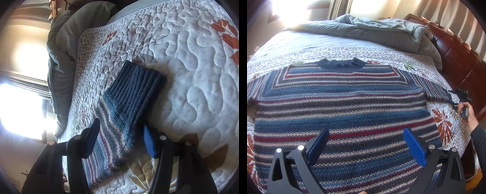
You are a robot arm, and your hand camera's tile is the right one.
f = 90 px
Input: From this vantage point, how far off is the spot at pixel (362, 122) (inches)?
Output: about 7.2 in
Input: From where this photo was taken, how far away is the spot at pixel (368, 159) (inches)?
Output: about 5.5 in
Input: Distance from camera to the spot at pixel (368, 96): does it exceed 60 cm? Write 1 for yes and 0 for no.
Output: 0
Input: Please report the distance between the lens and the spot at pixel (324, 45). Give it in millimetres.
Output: about 447 mm
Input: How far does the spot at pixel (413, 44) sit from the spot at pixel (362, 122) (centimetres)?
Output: about 74.6 cm
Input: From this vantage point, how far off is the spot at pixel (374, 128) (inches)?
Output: about 7.1 in
